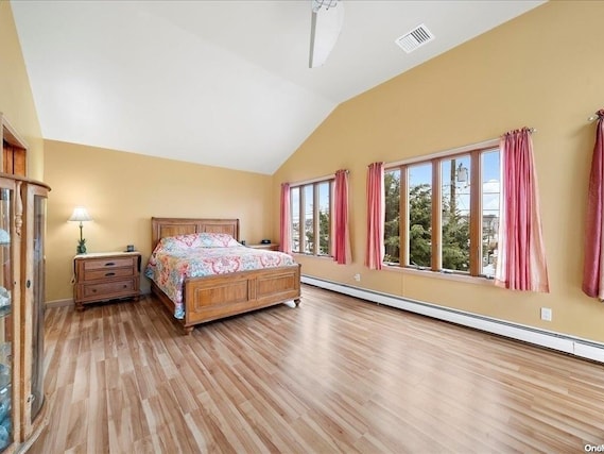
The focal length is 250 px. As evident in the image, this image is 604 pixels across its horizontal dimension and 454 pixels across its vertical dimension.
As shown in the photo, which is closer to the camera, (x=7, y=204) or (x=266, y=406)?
(x=7, y=204)

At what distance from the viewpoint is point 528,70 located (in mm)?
2484

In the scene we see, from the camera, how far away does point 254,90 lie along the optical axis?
12.2 feet

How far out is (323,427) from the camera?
1513 mm

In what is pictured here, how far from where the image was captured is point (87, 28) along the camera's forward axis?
100 inches

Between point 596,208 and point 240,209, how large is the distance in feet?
17.4

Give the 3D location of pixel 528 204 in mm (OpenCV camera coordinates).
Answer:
(2273, -222, 2445)

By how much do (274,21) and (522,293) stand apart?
3844mm

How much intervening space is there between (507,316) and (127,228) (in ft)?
18.1

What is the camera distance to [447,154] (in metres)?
3.12

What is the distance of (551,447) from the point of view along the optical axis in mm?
1361

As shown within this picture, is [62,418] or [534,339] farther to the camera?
[534,339]

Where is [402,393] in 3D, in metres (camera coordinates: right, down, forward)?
(0.75, 1.23, 1.81)

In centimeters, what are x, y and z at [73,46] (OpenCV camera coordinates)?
(-244, -193, 268)

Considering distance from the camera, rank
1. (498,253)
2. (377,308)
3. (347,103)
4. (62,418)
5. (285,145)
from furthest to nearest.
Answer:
(285,145)
(347,103)
(377,308)
(498,253)
(62,418)

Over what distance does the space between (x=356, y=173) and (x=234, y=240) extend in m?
2.69

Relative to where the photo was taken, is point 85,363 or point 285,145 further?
point 285,145

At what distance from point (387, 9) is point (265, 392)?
359 cm

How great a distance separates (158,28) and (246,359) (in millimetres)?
3519

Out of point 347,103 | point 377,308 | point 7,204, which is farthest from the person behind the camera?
point 347,103

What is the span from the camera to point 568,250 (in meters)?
2.32

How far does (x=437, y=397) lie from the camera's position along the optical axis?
69.9 inches

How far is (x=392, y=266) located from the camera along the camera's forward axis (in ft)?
12.2
